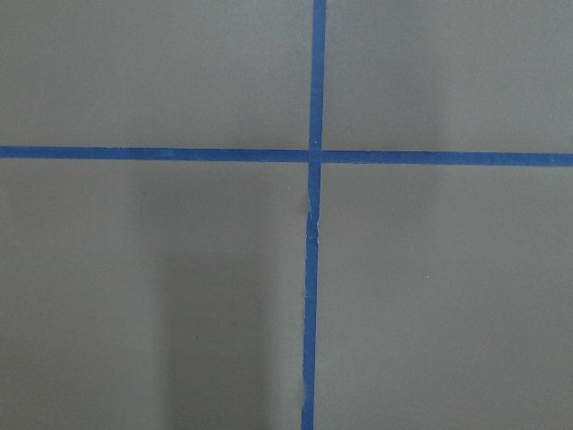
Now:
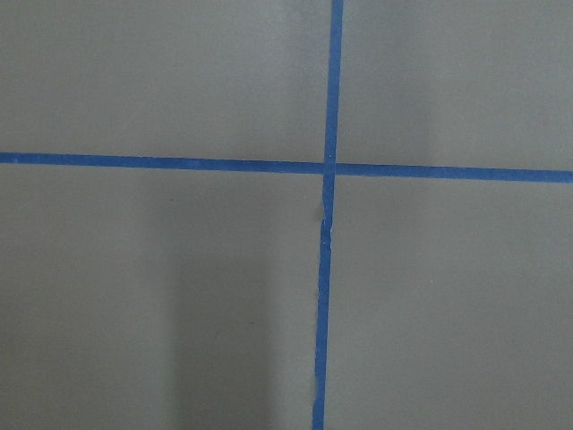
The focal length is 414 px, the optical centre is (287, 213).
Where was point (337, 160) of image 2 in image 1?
[323, 147]
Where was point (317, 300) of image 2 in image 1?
[304, 299]
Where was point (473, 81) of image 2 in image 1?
[472, 56]
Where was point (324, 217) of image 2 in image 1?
[310, 209]
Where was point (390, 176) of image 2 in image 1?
[382, 163]
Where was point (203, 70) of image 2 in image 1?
[174, 49]
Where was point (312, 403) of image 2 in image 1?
[300, 407]
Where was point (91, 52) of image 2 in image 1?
[52, 32]
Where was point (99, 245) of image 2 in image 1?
[69, 243]
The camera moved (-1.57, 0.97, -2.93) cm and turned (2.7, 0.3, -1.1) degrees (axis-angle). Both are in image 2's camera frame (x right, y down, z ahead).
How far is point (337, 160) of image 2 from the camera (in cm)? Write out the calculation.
In image 1: (323, 147)
Lens distortion: small
With the camera's turn undone = (323, 147) rotated by (-2.7, -0.3, 1.1) degrees = (322, 168)
Disparity in x = 322 - 337 = -15 px
Pixels from centre = 322 - 287 = 35 px
Depth = (focal length · move right - pixels from centre · move ahead) / disparity = (414 · (-1.57) - 35 · (-2.93)) / (-15) = (-649.98 - (-102.55)) / (-15) = -547.43 / (-15) = 36.5 cm
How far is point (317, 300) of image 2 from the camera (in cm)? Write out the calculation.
In image 1: (304, 299)
Lens distortion: small
With the camera's turn undone = (304, 299) rotated by (-2.7, -0.3, 1.1) degrees = (300, 320)
Disparity in y = 320 - 300 = 20 px
Pixels from centre = 320 - 213 = 107 px
Depth = (focal length · move down - pixels from centre · move ahead) / disparity = (414 · 0.97 - 107 · (-2.93)) / 20 = (401.58 - (-313.51)) / 20 = 715.09 / 20 = 35.8 cm
